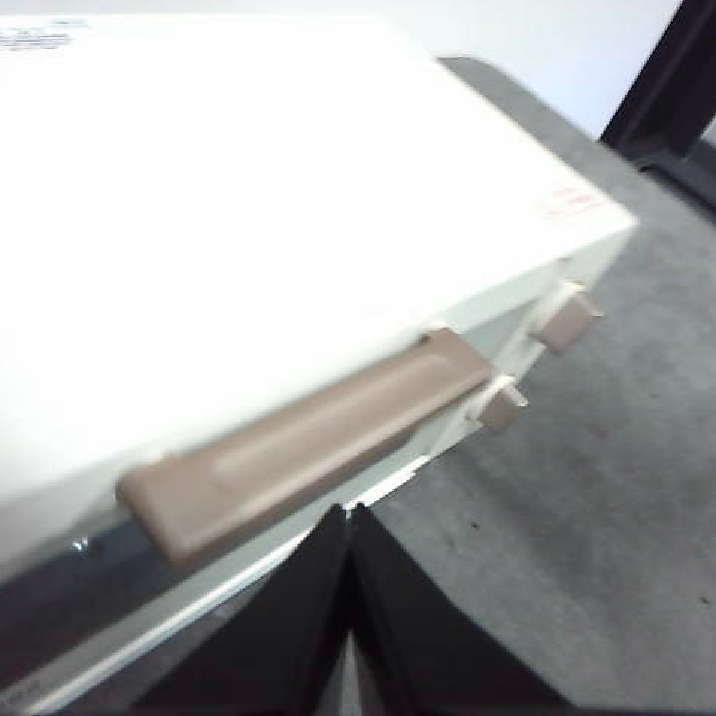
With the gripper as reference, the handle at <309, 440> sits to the left.
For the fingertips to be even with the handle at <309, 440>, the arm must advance 2.9 inches.
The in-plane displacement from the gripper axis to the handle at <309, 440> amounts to 0.5 inches left and 0.8 inches down.
